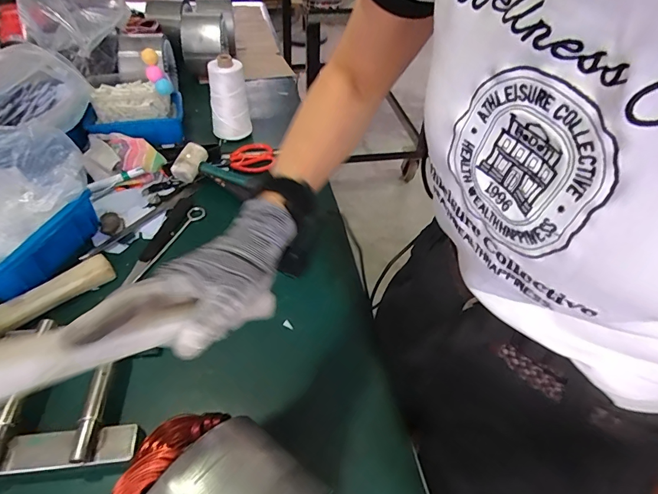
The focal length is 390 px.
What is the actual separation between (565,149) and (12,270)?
633 mm

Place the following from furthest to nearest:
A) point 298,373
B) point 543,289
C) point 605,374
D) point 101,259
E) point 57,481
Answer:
point 101,259 → point 298,373 → point 57,481 → point 605,374 → point 543,289

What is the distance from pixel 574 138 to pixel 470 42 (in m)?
0.08

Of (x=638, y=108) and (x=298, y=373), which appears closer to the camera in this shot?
(x=638, y=108)

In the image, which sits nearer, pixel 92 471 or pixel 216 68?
pixel 92 471

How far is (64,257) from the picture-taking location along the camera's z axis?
60.4 cm

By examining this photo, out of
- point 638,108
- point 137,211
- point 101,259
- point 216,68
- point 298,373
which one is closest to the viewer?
point 638,108

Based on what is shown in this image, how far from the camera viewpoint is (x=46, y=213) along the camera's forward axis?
0.56 meters

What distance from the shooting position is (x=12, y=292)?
534mm

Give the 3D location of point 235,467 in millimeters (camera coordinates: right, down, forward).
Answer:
(-72, 170, 303)

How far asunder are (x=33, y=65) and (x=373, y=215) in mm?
1407

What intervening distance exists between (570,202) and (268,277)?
8.21 inches

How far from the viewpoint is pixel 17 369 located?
20.2cm

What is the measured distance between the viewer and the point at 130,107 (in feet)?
2.62

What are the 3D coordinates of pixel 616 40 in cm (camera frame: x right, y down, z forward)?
(10.9, -7.8, 15.2)

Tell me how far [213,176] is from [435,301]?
1.730ft

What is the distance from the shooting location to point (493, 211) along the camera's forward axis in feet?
0.74

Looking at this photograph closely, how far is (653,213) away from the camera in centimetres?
15.8

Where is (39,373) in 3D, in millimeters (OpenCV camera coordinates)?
(-156, 68, 209)

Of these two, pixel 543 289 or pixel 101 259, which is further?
pixel 101 259

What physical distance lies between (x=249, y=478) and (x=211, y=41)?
46.06 inches

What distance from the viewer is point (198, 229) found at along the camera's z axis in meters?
0.69

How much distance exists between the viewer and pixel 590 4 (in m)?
0.15
